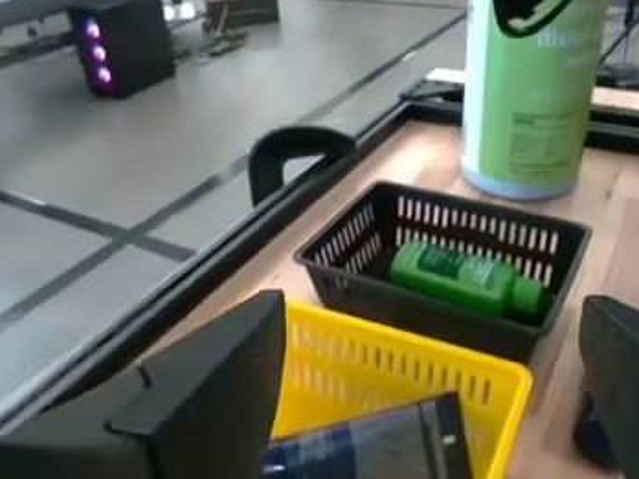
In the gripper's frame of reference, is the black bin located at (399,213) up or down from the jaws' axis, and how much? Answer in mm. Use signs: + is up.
-83
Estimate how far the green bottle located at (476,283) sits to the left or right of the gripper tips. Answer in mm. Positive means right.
50
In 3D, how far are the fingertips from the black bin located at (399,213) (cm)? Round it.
32
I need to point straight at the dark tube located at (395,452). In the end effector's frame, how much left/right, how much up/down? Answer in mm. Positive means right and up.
[-3, -135]
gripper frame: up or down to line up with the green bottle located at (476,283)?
down
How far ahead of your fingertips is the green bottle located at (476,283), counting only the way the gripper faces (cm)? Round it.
25
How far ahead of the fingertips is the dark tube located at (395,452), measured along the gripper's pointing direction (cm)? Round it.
12
